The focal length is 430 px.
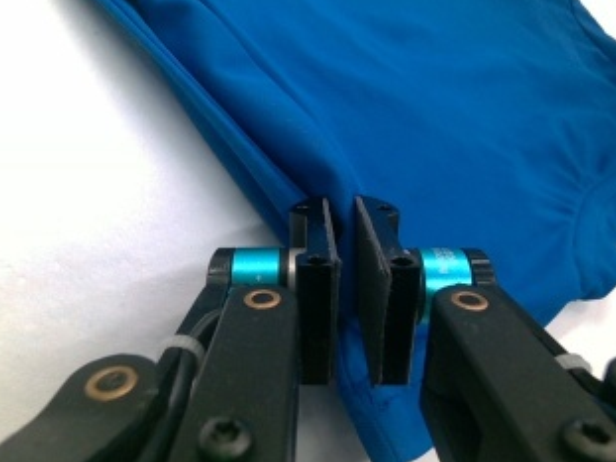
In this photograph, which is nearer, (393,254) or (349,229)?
(393,254)

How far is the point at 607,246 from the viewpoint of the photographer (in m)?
0.201

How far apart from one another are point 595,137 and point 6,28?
0.274 metres

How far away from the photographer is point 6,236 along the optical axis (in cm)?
9.1

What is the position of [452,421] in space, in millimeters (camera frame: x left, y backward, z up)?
(-23, -69, -31)

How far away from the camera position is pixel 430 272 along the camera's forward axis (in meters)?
0.086

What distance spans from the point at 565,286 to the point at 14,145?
20.0 cm

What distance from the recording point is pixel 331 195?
0.123 metres

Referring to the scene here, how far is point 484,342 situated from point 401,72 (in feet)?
0.488

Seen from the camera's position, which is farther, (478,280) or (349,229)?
(349,229)

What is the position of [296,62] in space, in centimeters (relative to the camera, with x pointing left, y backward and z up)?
(0.4, -15.8, 6.2)

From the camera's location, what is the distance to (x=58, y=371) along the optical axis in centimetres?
8.5

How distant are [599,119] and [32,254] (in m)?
0.288

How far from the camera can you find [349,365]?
0.322 feet

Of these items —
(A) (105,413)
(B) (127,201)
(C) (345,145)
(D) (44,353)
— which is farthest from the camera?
(C) (345,145)

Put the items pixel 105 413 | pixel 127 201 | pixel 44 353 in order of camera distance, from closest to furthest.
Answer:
pixel 105 413 → pixel 44 353 → pixel 127 201

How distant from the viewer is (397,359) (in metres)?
0.087

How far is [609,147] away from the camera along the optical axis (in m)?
0.244

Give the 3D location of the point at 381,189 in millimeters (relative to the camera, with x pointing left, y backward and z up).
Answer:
(-26, -153, 15)

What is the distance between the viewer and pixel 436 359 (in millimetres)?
72

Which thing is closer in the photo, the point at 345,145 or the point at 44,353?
the point at 44,353

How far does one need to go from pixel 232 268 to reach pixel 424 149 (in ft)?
0.373
